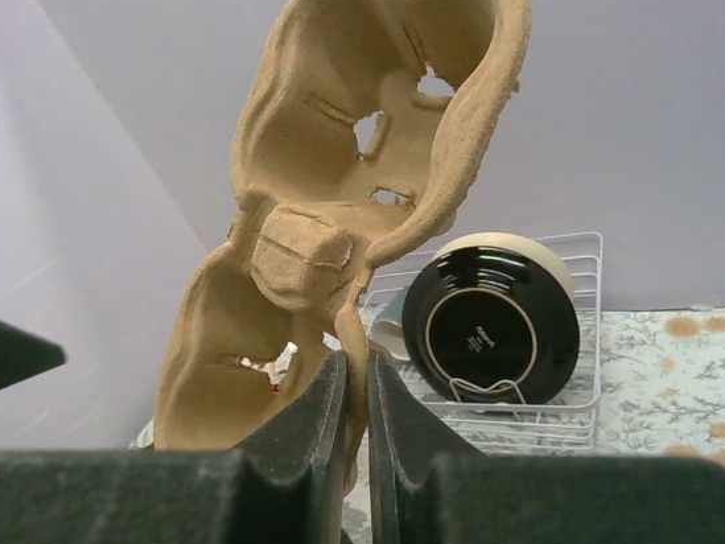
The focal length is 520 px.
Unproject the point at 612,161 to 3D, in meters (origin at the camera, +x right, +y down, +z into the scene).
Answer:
(0.308, -0.136, 0.641)

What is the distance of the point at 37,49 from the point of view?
874 mm

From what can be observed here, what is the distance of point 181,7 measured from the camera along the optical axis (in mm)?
777

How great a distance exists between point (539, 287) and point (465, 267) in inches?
3.47

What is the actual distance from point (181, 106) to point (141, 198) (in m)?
0.22

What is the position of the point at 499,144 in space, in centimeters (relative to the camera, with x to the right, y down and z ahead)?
(18.2, -16.8, 69.2)

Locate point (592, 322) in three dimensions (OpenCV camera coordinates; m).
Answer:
(0.330, 0.073, 0.738)

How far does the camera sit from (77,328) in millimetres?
904

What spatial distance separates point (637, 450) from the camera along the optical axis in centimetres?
56.6

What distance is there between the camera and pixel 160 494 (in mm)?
32

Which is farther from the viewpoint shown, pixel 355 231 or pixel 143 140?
pixel 143 140

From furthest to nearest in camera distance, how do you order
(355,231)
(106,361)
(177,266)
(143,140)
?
(177,266), (143,140), (106,361), (355,231)

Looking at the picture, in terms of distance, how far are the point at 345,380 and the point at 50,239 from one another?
0.92m

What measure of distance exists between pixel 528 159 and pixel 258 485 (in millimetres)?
706

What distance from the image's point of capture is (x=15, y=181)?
2.746ft

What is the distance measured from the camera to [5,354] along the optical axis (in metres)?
0.33

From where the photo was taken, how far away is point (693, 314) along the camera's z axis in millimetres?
682

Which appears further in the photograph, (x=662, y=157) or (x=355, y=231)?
(x=662, y=157)

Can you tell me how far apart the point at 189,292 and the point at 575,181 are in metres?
0.60

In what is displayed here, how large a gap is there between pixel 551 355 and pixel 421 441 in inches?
21.87

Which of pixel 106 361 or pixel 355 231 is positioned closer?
pixel 355 231

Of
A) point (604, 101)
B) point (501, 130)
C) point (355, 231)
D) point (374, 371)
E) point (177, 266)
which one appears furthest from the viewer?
point (177, 266)

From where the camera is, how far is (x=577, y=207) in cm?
69.8
